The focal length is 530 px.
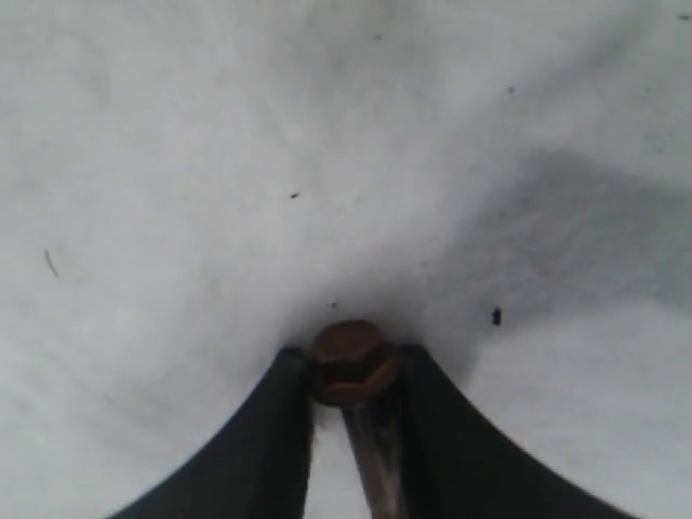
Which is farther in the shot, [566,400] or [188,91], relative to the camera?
[566,400]

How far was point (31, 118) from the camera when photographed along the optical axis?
3.97 inches

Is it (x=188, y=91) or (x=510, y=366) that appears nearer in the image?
(x=188, y=91)

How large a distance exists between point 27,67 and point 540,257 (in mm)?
105

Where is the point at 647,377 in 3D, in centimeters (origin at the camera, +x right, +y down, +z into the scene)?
(6.7, 3.2, 12.0)

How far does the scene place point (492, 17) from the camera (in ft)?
0.312

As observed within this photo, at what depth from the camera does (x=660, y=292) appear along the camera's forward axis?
0.372ft

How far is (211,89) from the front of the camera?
0.325 feet

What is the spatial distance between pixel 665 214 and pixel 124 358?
117 millimetres

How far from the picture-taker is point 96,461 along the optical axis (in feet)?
0.419

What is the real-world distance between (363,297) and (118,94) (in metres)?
0.062

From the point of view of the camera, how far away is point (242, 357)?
11.8 centimetres

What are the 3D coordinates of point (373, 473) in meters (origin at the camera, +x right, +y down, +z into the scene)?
(0.006, 0.050, 0.114)

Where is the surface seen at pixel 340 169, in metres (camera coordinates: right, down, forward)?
(-0.001, -0.013, 0.104)

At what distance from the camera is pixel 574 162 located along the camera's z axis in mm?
104

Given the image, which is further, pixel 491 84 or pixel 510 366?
pixel 510 366

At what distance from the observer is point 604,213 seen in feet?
0.352

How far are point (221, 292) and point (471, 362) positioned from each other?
0.057m

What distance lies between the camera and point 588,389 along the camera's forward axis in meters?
0.121

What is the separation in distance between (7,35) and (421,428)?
99 millimetres

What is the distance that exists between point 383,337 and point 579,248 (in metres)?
0.045
